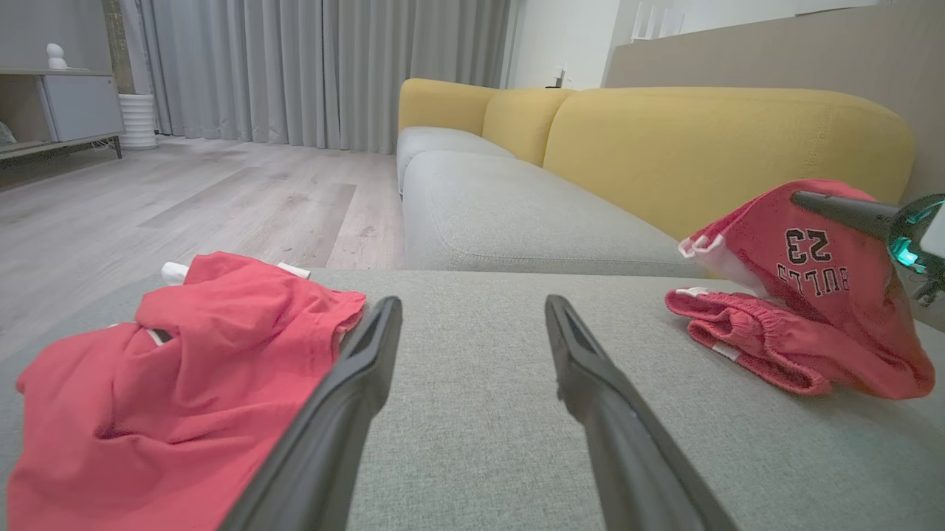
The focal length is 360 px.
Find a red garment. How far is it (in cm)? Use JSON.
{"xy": [812, 264], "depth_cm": 28.1}
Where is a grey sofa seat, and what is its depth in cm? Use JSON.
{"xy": [497, 216], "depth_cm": 70.1}
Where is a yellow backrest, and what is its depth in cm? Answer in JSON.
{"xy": [677, 152], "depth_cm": 85.7}
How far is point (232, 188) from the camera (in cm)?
187.9
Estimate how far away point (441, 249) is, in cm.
63.1
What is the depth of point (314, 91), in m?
3.119
